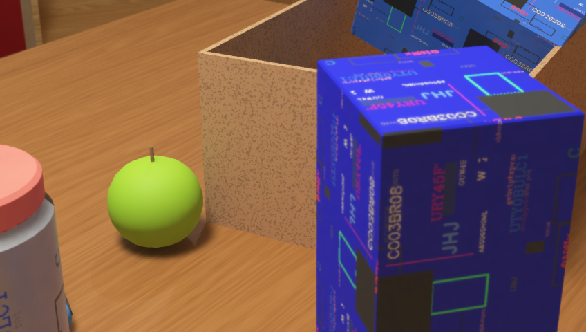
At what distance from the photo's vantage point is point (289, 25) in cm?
70.8

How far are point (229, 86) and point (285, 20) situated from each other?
110 millimetres

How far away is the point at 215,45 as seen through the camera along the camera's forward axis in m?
0.62

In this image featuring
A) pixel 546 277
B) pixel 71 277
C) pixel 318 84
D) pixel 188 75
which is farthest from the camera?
pixel 188 75

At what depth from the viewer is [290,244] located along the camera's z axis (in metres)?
0.63

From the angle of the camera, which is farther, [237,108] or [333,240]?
[237,108]

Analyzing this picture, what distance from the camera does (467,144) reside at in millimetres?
313

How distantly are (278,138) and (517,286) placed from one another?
0.939ft

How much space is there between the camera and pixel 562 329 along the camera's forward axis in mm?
543

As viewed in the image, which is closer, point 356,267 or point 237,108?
point 356,267

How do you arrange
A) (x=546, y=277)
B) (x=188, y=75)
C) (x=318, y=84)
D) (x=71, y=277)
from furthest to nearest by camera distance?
1. (x=188, y=75)
2. (x=71, y=277)
3. (x=318, y=84)
4. (x=546, y=277)

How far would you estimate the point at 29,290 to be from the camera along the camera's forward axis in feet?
1.34

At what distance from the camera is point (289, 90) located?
0.59m

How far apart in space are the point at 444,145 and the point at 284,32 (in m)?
0.41

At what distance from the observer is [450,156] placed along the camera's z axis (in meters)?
0.31

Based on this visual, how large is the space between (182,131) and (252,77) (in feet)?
0.73

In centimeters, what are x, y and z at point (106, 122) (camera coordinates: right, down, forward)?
(-15.8, -3.7, 82.7)

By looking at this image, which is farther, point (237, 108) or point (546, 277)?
point (237, 108)

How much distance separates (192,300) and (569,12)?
12.03 inches

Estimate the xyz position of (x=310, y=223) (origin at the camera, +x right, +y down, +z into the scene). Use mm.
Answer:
(11, 36, 621)

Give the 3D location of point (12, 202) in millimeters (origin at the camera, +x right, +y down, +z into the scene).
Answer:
(-113, 15, 395)

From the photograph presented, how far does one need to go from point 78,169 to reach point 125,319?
216mm

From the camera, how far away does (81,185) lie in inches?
28.17
